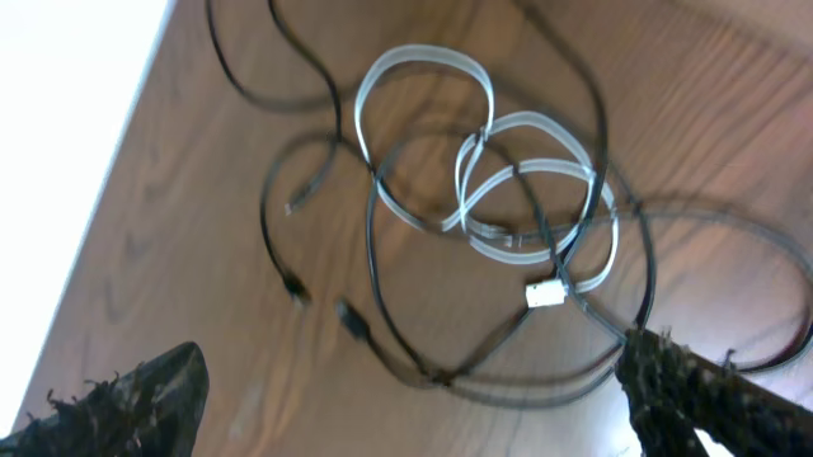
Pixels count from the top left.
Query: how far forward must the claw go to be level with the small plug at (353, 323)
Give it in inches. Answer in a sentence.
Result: To be level with the small plug at (353, 323), the gripper must still advance 9.2 inches.
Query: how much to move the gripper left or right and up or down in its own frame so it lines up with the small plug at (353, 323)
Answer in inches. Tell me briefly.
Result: You'd move 1.8 inches left and 6.5 inches down.
